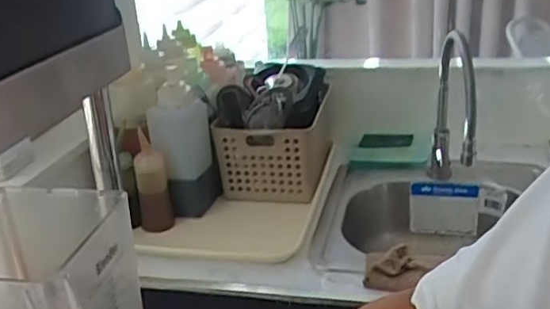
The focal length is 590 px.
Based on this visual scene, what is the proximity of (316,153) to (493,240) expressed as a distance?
67.8 centimetres

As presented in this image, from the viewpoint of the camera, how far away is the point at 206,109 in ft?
3.142

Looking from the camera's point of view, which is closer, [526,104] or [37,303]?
[37,303]

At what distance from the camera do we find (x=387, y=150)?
1080 mm

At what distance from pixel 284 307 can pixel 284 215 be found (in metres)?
0.228

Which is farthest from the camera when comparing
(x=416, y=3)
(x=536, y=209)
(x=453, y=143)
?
(x=416, y=3)

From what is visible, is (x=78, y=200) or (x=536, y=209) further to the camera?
(x=78, y=200)

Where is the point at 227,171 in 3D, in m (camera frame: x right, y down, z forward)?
(-0.079, 0.029, 1.001)

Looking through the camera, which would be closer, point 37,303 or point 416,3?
point 37,303

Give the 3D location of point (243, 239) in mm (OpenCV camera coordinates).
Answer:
(-46, 126, 882)

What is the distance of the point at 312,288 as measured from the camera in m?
0.786

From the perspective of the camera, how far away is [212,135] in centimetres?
97.5

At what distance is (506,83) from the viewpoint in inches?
48.01

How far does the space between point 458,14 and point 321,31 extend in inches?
21.43

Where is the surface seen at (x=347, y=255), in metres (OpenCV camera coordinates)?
(0.103, 0.144, 0.845)

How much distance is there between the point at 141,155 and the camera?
2.981 feet

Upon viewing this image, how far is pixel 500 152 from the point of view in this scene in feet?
3.664

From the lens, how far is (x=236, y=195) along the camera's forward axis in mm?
1015

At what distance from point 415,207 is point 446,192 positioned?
5.9 centimetres

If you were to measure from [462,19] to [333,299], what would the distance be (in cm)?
184.4

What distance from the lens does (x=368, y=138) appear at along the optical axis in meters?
1.109

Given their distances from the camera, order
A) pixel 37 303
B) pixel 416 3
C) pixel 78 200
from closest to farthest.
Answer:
1. pixel 37 303
2. pixel 78 200
3. pixel 416 3

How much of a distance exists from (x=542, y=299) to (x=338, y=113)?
808 mm
